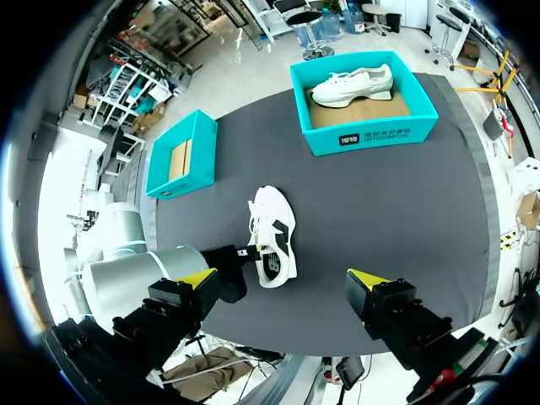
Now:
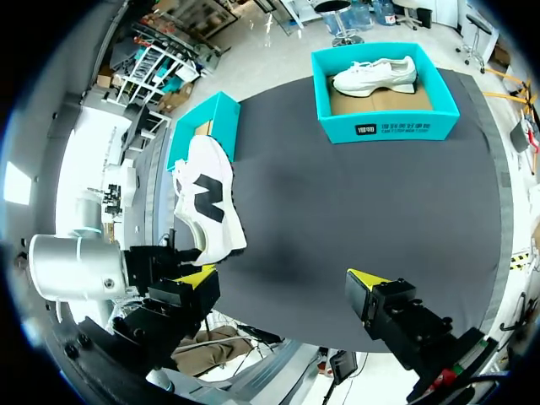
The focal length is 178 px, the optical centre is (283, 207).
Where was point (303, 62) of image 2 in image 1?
[275, 77]
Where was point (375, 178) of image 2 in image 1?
[360, 186]
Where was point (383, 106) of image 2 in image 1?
[362, 115]
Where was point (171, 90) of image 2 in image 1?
[145, 111]
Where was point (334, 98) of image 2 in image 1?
[313, 110]
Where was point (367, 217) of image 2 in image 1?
[357, 224]
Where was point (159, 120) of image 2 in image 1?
[134, 142]
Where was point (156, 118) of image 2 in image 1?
[130, 140]
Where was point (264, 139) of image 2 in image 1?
[245, 157]
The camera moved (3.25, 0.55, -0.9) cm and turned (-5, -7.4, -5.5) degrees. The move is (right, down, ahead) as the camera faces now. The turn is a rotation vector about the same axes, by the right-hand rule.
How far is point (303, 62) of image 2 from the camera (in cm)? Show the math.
In image 1: (275, 77)
Lens distortion: too large to triangulate
Depth: about 149.2 cm
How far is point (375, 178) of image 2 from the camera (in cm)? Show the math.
In image 1: (360, 186)
Lens distortion: too large to triangulate
Depth: about 43.6 cm
